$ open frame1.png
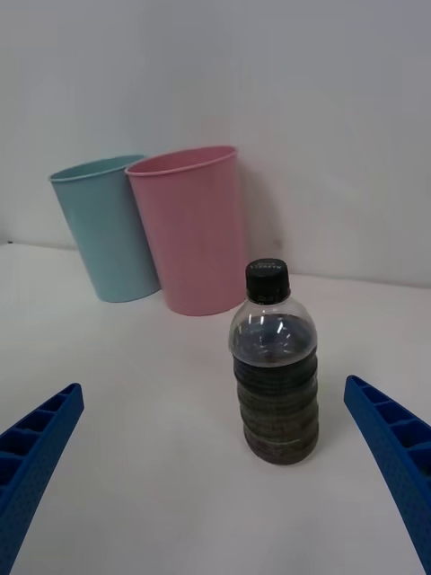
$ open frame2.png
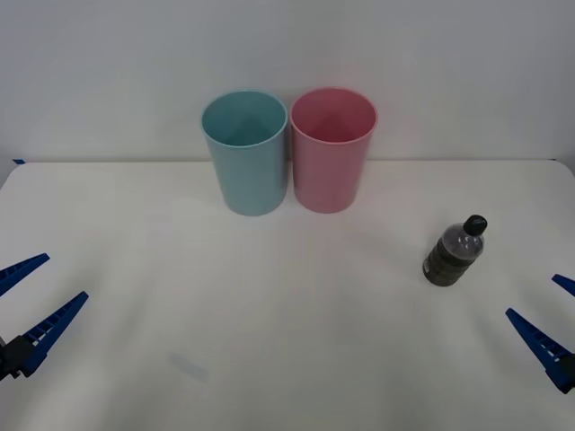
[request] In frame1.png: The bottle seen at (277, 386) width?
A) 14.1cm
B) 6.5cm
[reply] B)
